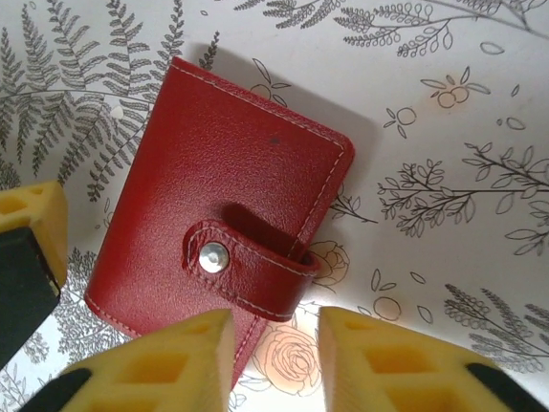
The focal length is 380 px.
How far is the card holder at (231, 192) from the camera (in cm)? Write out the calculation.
Real size ≈ 7.5 cm
Edge pixels: (124, 186), (315, 275)
Size in the image = √((315 − 124)² + (275 − 186)²) = 211 px
Distance from the camera = focal length × real size ÷ size in the image = 380 × 7.5 ÷ 211 = 13.5 cm
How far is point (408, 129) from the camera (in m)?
0.120
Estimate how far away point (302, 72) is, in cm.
13.2
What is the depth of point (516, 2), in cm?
10.8
